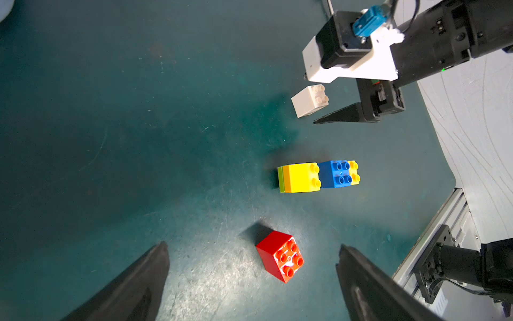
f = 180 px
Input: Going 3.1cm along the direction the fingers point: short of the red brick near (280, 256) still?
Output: Yes.
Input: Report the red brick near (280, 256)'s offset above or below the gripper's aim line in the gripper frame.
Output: The gripper should go 8.1cm down.
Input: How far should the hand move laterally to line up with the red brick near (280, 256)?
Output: I'd say 2.7cm right.
